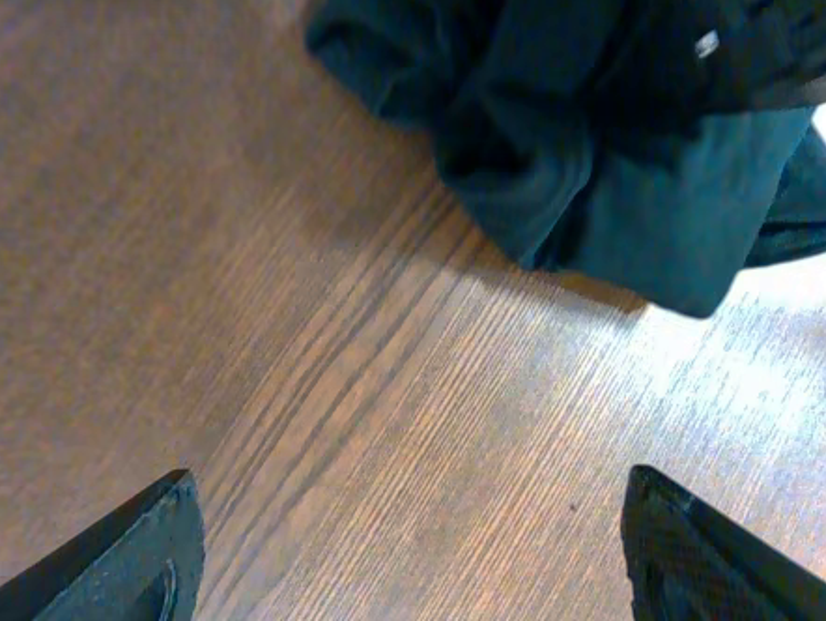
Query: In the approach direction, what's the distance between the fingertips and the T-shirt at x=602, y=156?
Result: 14.3 cm
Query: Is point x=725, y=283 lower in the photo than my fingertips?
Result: no
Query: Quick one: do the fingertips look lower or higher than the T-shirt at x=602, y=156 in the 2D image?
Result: lower
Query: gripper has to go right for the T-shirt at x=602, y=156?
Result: yes
